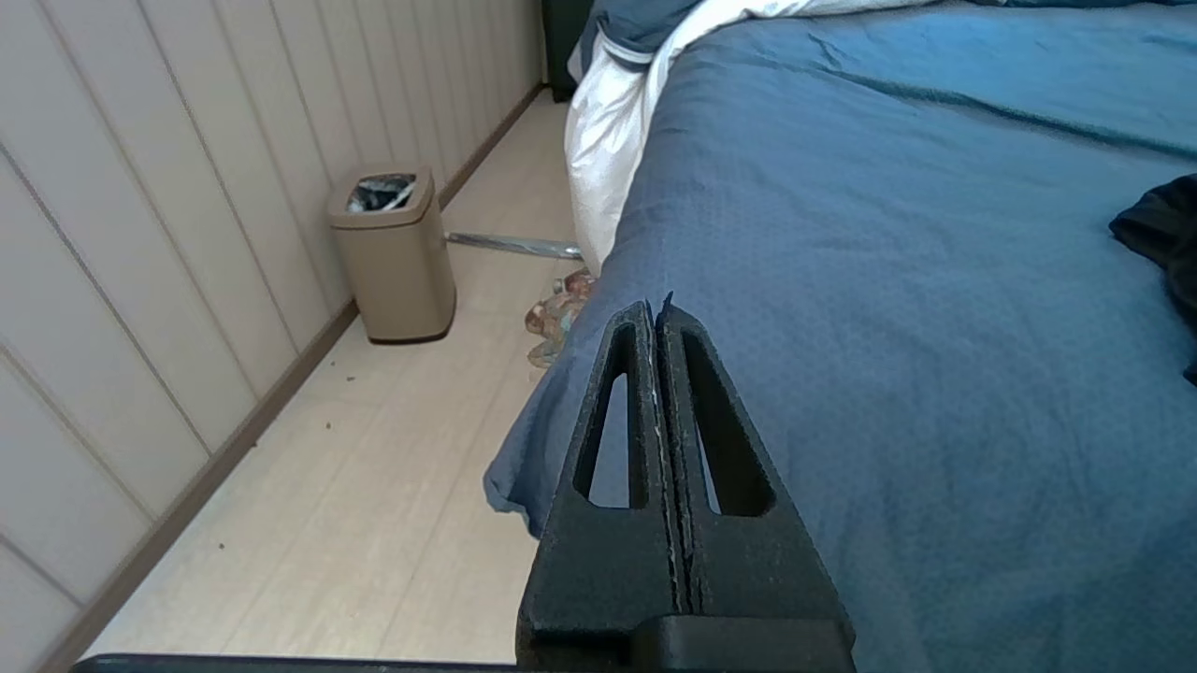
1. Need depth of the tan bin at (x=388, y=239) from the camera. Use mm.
947 mm
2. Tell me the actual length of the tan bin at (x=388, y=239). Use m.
0.309 m
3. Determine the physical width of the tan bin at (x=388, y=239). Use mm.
164 mm
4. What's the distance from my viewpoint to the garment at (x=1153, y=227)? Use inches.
14.1 in
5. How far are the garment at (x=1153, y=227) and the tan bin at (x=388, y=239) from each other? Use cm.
89.0 cm
